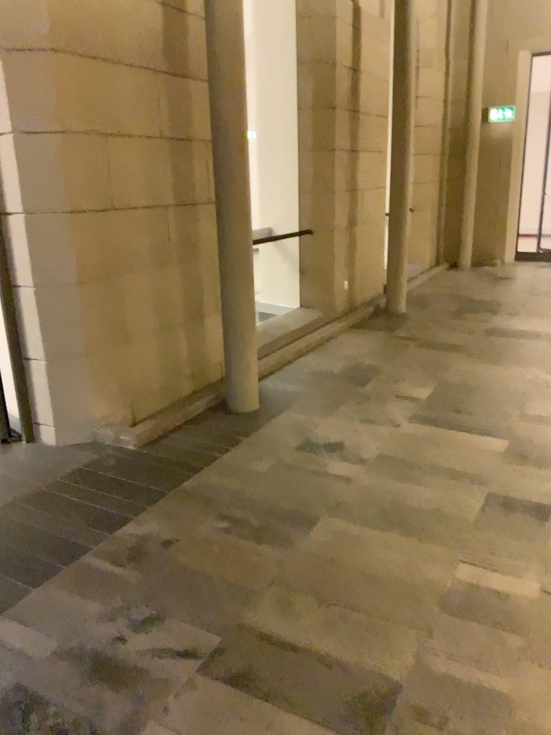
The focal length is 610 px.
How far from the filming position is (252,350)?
12.8 ft

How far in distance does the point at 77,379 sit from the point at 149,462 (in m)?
0.65

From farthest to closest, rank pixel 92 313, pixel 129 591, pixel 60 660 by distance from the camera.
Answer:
pixel 92 313, pixel 129 591, pixel 60 660

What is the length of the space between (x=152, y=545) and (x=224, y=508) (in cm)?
41

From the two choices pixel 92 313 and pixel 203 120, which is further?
pixel 203 120

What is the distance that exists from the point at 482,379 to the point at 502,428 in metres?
0.90

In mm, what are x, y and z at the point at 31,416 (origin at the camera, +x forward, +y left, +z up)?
(3584, 1425, -334)

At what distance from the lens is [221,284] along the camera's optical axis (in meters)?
3.99

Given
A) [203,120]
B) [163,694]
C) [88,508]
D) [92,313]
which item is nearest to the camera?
[163,694]

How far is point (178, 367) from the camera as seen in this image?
425 centimetres

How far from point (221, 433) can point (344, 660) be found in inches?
75.0

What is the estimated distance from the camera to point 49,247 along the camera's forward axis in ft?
10.6

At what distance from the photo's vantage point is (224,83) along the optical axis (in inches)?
137

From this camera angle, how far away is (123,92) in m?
3.47

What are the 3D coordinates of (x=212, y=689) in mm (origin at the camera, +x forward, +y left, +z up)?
(1825, 185, -985)

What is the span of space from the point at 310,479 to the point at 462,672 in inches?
52.2

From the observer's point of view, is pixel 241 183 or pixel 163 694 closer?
pixel 163 694

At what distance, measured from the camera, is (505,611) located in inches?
83.7

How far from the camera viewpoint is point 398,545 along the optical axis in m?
2.52

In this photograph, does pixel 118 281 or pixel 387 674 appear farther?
pixel 118 281

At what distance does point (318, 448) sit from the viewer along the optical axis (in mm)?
3451

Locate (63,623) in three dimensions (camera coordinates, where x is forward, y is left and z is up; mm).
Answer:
(2102, 727, -907)

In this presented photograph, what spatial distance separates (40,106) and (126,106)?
0.59m
